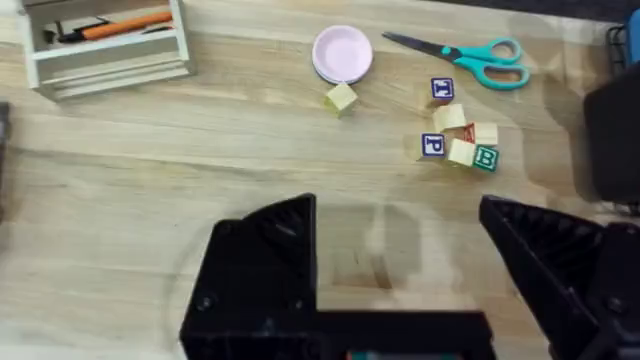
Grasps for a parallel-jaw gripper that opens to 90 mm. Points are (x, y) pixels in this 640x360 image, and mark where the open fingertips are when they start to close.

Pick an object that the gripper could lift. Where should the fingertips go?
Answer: [[309, 94], [369, 111]]

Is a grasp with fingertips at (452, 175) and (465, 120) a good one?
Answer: Yes

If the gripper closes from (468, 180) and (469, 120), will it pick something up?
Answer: Yes

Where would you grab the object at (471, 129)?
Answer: [[456, 176], [467, 121]]

